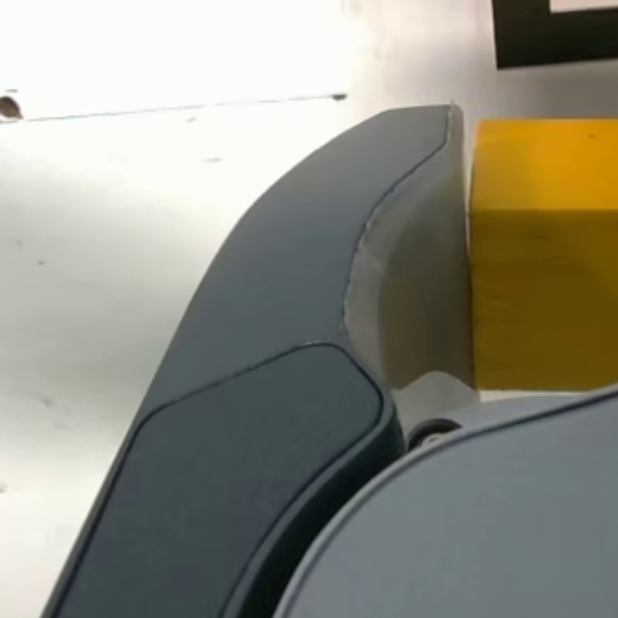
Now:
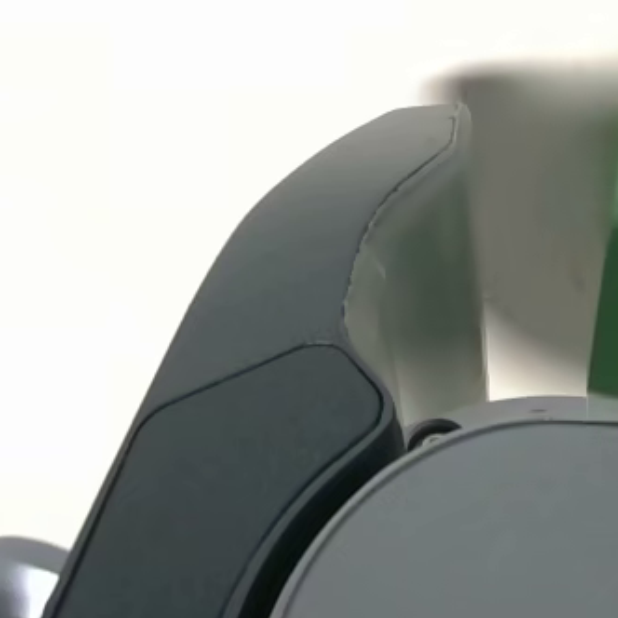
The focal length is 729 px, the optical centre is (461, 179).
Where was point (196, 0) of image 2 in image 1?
out of view
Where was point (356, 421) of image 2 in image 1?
on the gripper
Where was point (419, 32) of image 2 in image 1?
out of view
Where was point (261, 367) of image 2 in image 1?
on the gripper
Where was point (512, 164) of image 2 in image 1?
out of view
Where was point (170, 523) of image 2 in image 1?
on the gripper
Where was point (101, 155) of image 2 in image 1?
out of view
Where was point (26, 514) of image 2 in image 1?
out of view
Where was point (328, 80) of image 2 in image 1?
out of view
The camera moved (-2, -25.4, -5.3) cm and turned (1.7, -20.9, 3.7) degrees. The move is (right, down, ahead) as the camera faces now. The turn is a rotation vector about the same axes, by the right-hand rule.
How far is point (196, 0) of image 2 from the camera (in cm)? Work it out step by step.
In image 1: out of view, so can't triangulate
Estimated depth ~ 15.7 cm
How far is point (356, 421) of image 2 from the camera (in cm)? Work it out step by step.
In image 1: it moves with the camera, so can't triangulate
Estimated depth ~ 6.7 cm
